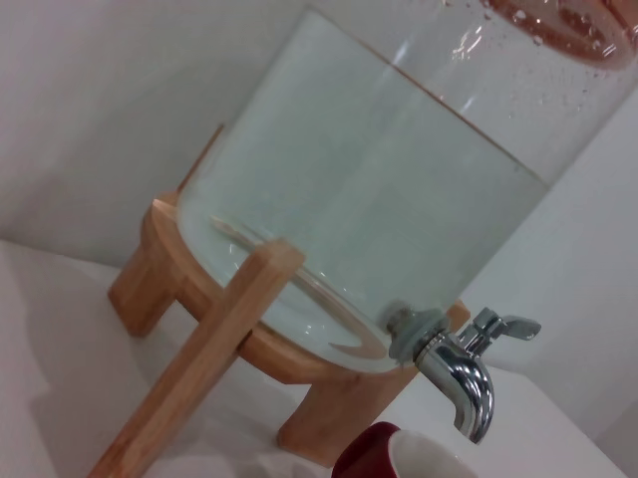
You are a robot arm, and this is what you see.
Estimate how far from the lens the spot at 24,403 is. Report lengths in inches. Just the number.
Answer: 10.9
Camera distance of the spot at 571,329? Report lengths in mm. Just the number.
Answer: 876
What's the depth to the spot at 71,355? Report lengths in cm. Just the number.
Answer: 32.5
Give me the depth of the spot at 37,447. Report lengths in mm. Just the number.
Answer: 264
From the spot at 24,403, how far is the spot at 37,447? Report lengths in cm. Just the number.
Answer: 2.4
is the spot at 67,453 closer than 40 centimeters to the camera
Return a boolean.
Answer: true
